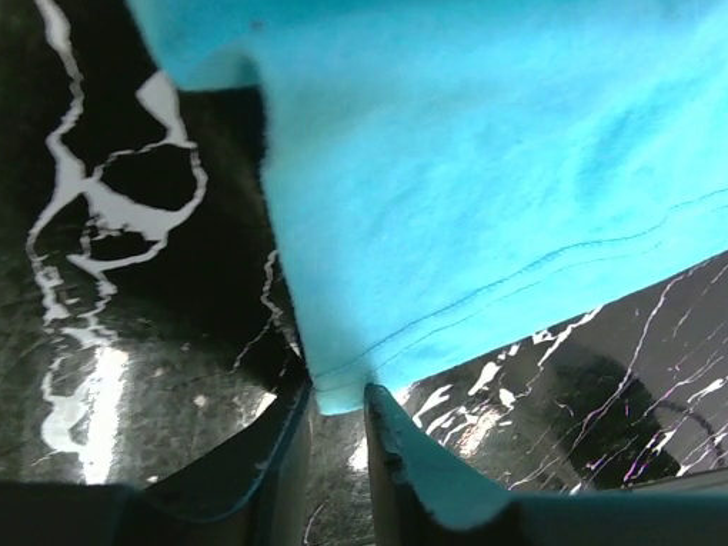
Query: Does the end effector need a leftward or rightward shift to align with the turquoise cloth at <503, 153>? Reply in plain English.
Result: For alignment with the turquoise cloth at <503, 153>, the direction of travel is right.
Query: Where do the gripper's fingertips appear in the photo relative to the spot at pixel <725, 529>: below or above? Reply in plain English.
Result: In the photo, the gripper's fingertips are above the spot at pixel <725, 529>.
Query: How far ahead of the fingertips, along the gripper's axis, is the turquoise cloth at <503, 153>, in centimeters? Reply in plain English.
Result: The along-axis distance from the fingertips to the turquoise cloth at <503, 153> works out to 2.5 centimeters.
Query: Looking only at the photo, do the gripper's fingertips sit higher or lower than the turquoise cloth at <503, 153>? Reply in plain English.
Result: The gripper's fingertips are lower in the photo.
